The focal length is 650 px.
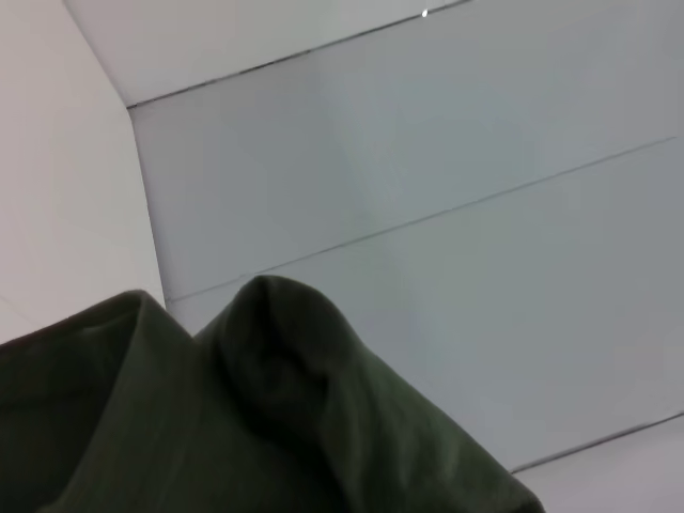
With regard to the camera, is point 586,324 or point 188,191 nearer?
point 586,324

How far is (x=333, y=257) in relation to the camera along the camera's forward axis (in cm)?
96.2

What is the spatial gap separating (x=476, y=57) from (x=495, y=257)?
14.10 inches

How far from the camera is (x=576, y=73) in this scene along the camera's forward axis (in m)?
1.041

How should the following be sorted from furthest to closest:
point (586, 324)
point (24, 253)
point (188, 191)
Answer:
point (188, 191)
point (586, 324)
point (24, 253)

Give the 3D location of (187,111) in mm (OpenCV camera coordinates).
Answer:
(-247, -251, 1097)

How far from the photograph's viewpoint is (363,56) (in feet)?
3.596

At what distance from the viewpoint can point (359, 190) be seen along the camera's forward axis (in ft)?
3.286

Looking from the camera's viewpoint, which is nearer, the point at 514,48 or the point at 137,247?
the point at 137,247

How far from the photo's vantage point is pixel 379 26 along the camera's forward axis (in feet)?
3.643

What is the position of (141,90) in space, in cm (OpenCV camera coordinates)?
(-32.1, -28.4, 108.9)

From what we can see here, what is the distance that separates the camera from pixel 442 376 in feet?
2.844

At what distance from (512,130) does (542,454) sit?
1.590 ft

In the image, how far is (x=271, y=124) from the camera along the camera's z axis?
1.068 m

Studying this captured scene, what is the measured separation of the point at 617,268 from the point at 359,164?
0.402m

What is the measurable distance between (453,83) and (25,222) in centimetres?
71.7

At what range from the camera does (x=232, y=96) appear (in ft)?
3.602

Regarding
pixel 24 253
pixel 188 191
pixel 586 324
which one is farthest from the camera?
pixel 188 191

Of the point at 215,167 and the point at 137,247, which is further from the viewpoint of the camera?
the point at 215,167

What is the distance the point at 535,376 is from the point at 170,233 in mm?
577

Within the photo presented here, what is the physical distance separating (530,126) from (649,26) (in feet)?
0.904

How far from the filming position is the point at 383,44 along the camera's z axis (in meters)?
1.101

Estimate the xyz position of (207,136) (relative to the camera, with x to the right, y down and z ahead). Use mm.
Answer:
(-209, -206, 1076)
